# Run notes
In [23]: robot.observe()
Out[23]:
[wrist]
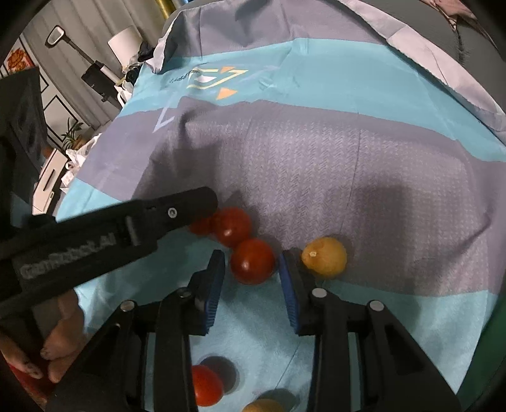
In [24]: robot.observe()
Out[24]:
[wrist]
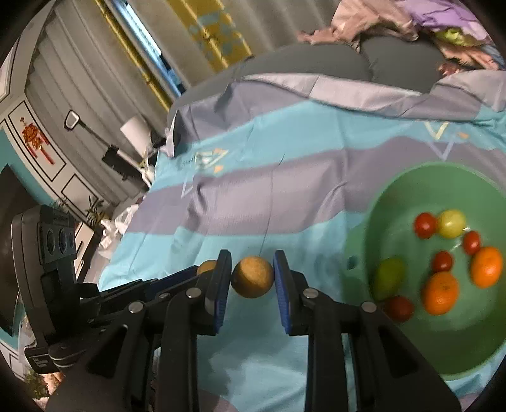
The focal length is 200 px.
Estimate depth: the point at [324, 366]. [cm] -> 4.1 cm
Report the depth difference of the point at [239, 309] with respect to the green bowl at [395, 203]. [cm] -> 5.5 cm
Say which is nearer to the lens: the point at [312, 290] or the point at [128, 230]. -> the point at [312, 290]
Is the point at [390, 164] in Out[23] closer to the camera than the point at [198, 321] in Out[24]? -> no
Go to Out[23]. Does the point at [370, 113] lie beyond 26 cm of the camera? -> no
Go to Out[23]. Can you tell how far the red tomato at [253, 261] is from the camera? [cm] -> 11.1 cm
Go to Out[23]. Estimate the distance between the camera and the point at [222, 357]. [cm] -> 10.3 cm
